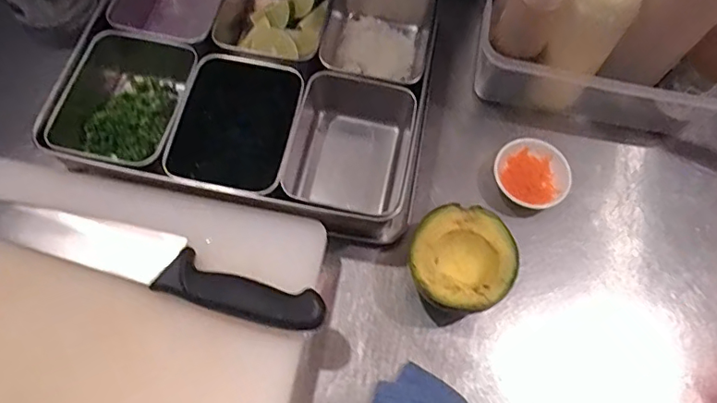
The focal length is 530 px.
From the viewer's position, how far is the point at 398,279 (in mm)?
492

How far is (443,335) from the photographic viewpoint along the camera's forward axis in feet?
1.554

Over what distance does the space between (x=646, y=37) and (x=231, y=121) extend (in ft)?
1.301

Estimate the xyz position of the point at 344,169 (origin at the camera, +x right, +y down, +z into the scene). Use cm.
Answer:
(-1.4, -3.2, 52.2)

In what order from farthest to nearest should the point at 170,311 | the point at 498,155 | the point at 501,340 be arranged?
the point at 498,155
the point at 501,340
the point at 170,311

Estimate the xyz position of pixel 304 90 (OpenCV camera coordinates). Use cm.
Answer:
(-5.0, -10.3, 48.8)

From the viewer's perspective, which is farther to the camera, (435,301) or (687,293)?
(687,293)

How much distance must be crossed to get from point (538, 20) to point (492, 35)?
5.1 cm

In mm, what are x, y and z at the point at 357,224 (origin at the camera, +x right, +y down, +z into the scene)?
(-1, 21, 497)

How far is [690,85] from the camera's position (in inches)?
19.58

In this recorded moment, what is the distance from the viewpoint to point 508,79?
55.6 centimetres

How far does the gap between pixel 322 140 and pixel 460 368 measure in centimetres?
25.5

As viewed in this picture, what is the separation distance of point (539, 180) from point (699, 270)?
6.81 inches

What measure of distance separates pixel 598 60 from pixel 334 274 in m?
0.320

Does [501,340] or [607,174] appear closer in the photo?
[501,340]

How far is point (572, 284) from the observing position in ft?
1.626

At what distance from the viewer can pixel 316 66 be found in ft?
1.691

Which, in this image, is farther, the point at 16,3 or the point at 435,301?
the point at 16,3

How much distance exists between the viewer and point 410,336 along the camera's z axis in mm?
472

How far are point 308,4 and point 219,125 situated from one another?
0.171m

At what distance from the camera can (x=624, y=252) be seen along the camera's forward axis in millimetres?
504

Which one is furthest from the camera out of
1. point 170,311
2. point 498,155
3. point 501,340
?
point 498,155

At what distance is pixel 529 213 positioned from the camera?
520 millimetres
